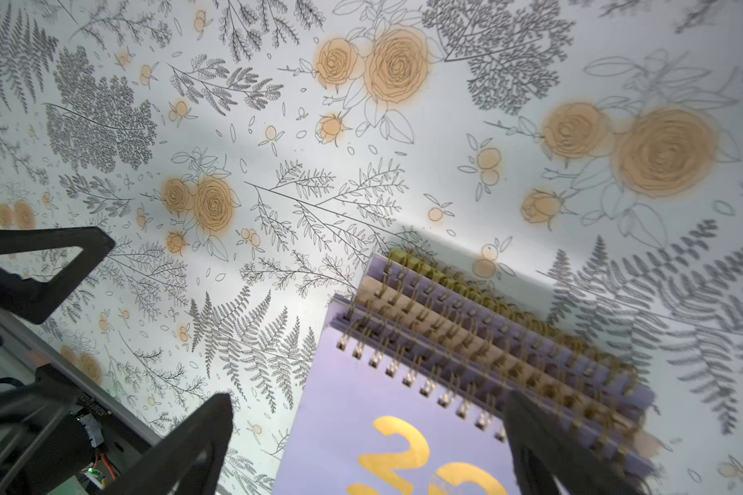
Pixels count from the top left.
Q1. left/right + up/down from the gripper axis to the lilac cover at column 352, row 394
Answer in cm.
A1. 0.6 cm to the left, 3.1 cm down

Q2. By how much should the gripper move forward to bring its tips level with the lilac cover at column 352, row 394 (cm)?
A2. 2.9 cm

